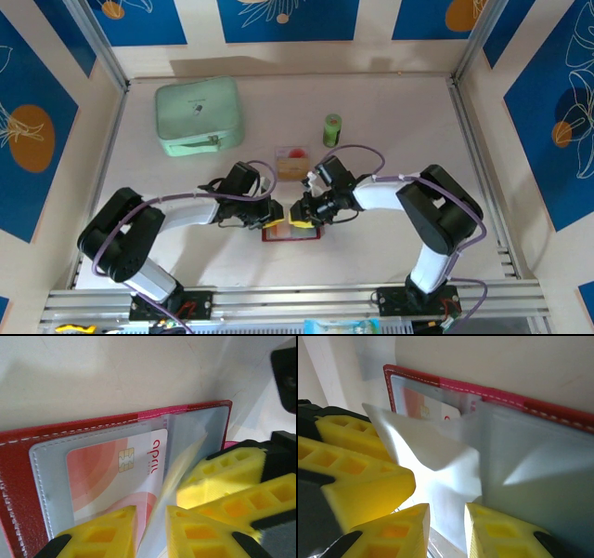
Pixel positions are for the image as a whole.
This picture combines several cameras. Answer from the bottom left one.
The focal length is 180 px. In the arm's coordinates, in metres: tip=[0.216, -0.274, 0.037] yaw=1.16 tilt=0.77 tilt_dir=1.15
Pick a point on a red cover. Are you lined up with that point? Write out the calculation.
Red cover: at (27, 475)
Going straight down, the gripper lands at: (135, 501)
Offset right in the image ≈ -0.043 m
Offset up in the image ≈ 0.038 m
Image right, in the arm's axes = (cos(yaw), sin(yaw)) = (cos(1.16), sin(1.16)) = (0.399, 0.917)
Image up, in the arm's axes = (-sin(yaw), cos(yaw)) = (-0.917, 0.399)
Move = offset right × image right + offset up × image up = -0.043 × (0.399, 0.917) + 0.038 × (-0.917, 0.399) = (-0.052, -0.024) m
New position = tip + move = (0.216, -0.274) + (-0.052, -0.024) = (0.164, -0.298) m
Distance to move = √((-0.052)² + (-0.024)²) = 0.057 m
Lined up (within 0.02 m)? 0.057 ≥ 0.02, so no
